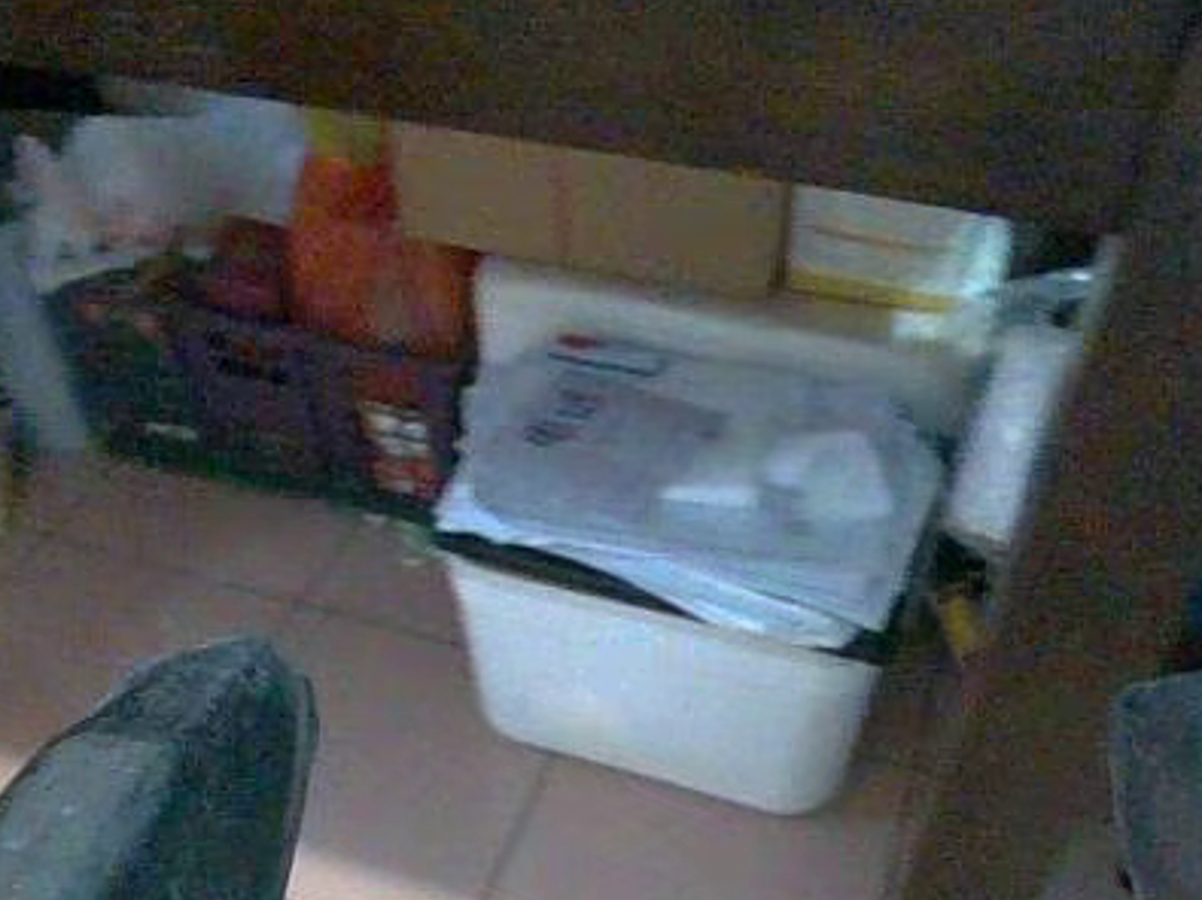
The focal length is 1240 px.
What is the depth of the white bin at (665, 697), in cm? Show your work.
Actual size ~ 29.0 cm
Opposite edges: (469, 646), (855, 746)
Apparent size = sqrt((855 - 469)**2 + (746 - 646)**2) = 399 px
Distance from the camera = focal length * actual size / apparent size = 1240 * 29.0 / 399 = 90.1 cm
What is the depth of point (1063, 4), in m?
0.31
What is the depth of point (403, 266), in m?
1.01
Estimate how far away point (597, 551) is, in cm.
79.9
